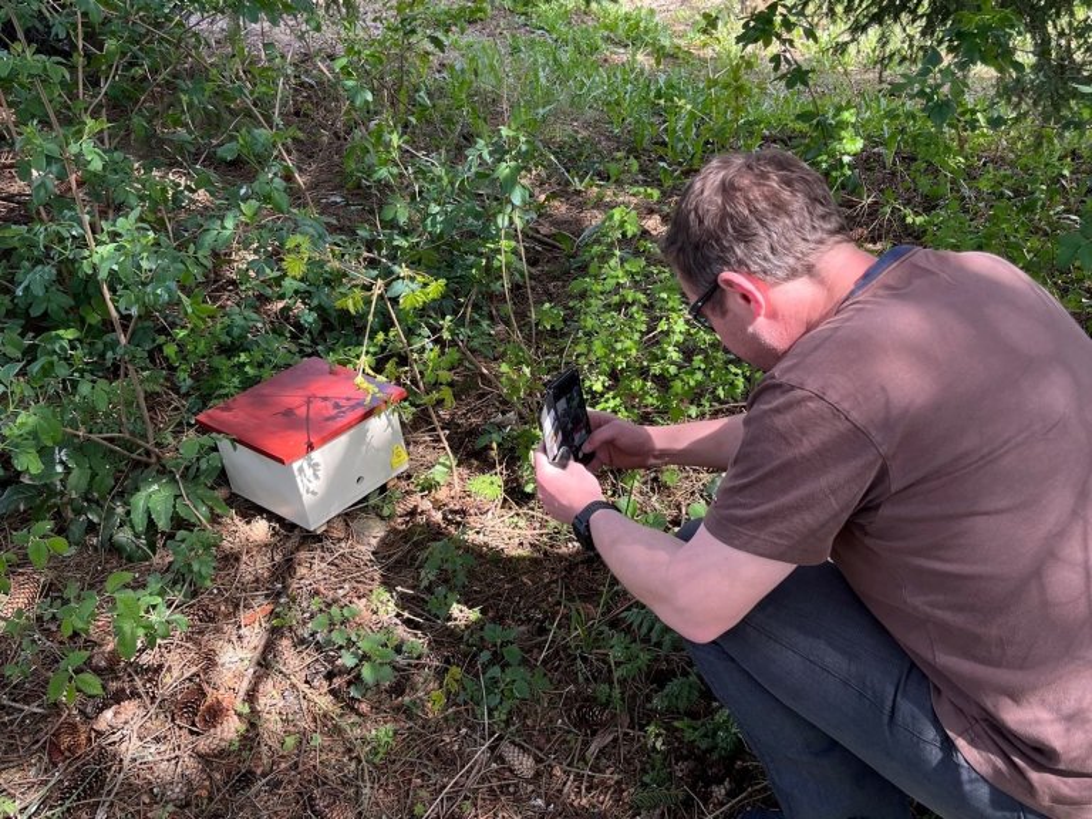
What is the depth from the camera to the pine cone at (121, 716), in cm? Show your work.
Opposite edges: (91, 728), (142, 703)
True span parallel to the image plane ~ 14.5 cm
Span in pixels = sqrt((142 - 91)**2 + (728 - 703)**2) = 57 px
Focal length ~ 950 px
Distance from the camera = focal length * true span / span in pixels = 950 * 14.5 / 57 = 241.7 cm
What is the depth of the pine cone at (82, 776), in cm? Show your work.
Opposite edges: (60, 805), (107, 758)
True span parallel to the image plane ~ 16.1 cm
Span in pixels = sqrt((107 - 60)**2 + (805 - 758)**2) = 66 px
Distance from the camera = focal length * true span / span in pixels = 950 * 16.1 / 66 = 231.7 cm
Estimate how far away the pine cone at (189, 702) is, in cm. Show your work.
Opposite edges: (198, 683), (183, 723)
True span parallel to the image plane ~ 11.2 cm
Span in pixels = sqrt((198 - 183)**2 + (723 - 683)**2) = 43 px
Distance from the camera = focal length * true span / span in pixels = 950 * 11.2 / 43 = 247.4 cm
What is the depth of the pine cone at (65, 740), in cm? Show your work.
Opposite edges: (66, 716), (65, 762)
True span parallel to the image plane ~ 11.4 cm
Span in pixels = sqrt((66 - 65)**2 + (762 - 716)**2) = 46 px
Distance from the camera = focal length * true span / span in pixels = 950 * 11.4 / 46 = 235.4 cm
